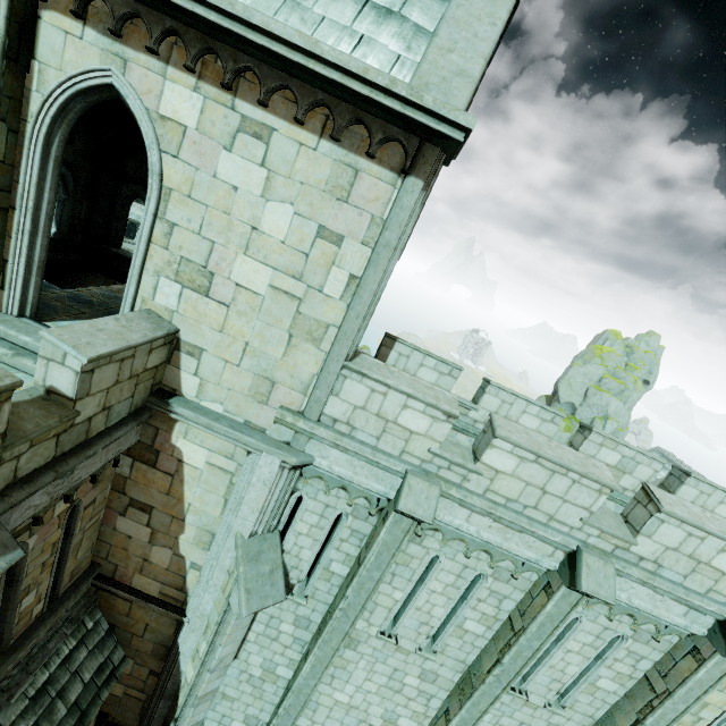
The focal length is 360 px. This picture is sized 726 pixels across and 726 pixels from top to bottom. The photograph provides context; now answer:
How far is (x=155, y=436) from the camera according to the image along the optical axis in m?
6.91

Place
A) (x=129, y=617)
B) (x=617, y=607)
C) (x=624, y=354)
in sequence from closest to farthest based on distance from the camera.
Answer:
(x=617, y=607), (x=129, y=617), (x=624, y=354)

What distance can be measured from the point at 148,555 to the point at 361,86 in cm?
938

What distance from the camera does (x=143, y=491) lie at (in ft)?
24.0

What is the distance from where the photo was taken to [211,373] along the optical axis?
6.45 meters

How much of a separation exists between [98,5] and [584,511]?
430 inches

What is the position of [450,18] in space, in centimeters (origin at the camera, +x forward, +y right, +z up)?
(465, 113, 441)

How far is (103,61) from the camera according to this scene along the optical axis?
17.2 feet

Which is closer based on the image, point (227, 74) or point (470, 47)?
point (470, 47)

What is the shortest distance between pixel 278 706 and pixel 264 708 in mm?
579

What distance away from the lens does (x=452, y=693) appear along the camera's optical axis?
821cm

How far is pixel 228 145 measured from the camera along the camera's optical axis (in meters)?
5.40

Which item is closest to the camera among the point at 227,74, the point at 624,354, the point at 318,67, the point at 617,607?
the point at 318,67

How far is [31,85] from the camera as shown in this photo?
5.41 meters

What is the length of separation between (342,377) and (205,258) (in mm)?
2950

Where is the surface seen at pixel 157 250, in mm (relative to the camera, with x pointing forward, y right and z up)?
(5930, -3363, 1844)

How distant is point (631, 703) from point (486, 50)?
12.3 m

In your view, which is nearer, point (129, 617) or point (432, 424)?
point (432, 424)

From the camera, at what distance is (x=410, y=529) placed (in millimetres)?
6527

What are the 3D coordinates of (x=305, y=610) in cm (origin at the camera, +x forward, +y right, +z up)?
(805, -127, -549)

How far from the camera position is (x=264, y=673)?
334 inches

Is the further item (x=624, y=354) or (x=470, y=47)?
(x=624, y=354)

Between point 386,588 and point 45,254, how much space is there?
9.16m
